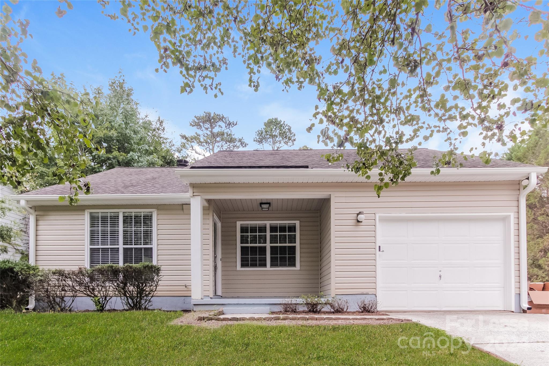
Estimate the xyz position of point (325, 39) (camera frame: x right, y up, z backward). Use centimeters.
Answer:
(67, 187, -450)

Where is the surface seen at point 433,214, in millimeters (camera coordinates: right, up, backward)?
(3297, -654, -7137)

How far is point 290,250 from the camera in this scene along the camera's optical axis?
31.5 feet

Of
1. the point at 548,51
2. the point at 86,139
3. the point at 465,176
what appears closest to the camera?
the point at 548,51

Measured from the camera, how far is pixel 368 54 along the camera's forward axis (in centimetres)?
323

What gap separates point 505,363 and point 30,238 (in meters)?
9.59

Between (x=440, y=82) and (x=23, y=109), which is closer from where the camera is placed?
(x=23, y=109)

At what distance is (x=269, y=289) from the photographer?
945 cm

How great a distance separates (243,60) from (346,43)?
4.63ft

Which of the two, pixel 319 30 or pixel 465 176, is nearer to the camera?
pixel 319 30

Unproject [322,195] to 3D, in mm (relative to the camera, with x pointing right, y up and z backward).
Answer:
(1027, -262, -7324)

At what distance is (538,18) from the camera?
8.41 feet

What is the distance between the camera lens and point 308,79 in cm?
374

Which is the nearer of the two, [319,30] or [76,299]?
[319,30]

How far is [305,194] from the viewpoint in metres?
7.31

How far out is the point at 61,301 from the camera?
7.44 m

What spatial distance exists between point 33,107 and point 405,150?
8.50 m

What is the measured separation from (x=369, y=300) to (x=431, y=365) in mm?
2953

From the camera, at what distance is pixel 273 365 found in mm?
4023

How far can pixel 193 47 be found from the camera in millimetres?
4273

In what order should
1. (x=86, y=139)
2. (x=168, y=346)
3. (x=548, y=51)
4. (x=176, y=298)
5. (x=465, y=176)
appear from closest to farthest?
(x=548, y=51), (x=86, y=139), (x=168, y=346), (x=465, y=176), (x=176, y=298)

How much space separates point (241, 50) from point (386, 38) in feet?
6.91

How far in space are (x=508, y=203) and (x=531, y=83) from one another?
178 inches
